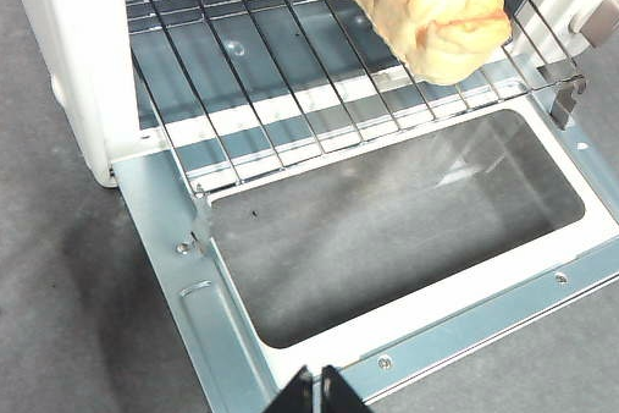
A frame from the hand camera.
- Is the bread located at x=443, y=23 located at a straight-line distance of at most 10 cm from the gripper's fingertips? (yes/no)
= no
- Keeping the rack located at x=215, y=53 fixed, does the gripper need to slide rightward to come in line with it? (yes/no)
= no
- Would a 20 cm advance along the gripper axis move the fingertips beyond the level of the rack located at x=215, y=53? (yes/no)
= no
